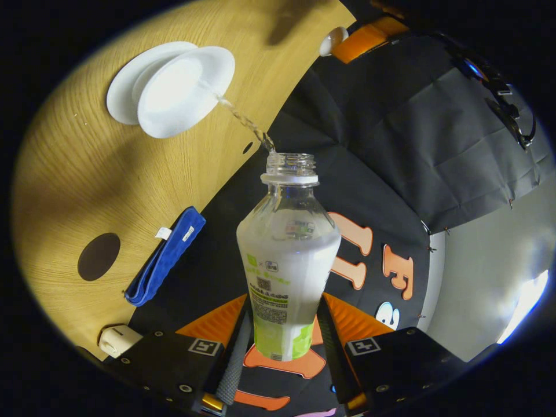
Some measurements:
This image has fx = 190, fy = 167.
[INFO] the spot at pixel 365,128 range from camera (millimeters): 748
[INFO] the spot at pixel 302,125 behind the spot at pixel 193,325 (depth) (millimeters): 641
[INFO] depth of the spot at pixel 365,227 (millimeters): 655
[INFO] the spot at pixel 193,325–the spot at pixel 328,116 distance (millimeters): 901
